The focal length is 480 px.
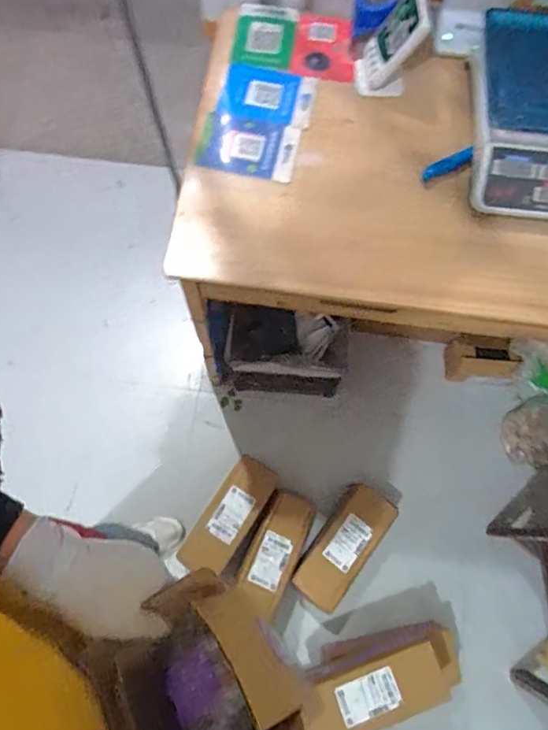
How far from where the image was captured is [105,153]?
1.79 meters

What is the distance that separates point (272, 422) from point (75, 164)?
1158 mm

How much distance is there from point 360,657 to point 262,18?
134.7 centimetres

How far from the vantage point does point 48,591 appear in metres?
0.35

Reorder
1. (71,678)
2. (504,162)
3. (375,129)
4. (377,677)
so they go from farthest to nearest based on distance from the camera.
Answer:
(377,677) > (375,129) > (504,162) > (71,678)

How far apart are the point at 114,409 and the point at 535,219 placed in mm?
1235

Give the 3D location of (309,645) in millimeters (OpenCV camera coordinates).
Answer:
(91, 713, 1235)

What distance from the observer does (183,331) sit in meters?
1.53

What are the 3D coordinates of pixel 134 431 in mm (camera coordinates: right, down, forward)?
(-431, 206, 1488)

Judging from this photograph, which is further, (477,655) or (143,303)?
(143,303)

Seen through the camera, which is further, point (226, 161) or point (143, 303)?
point (143, 303)

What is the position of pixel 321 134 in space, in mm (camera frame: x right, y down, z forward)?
(83, -404, 841)

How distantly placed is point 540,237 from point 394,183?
25.2 centimetres

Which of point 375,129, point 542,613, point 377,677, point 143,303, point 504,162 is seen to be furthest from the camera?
point 143,303

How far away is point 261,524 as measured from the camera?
123.2 cm

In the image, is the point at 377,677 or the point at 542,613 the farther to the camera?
the point at 542,613

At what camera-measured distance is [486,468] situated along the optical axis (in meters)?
1.44

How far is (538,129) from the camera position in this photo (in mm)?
764

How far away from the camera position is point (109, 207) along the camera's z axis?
1694 millimetres

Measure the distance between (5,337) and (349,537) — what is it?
1.21 m

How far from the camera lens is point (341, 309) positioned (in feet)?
2.73

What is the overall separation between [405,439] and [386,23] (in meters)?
1.12

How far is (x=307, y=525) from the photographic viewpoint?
4.080 ft
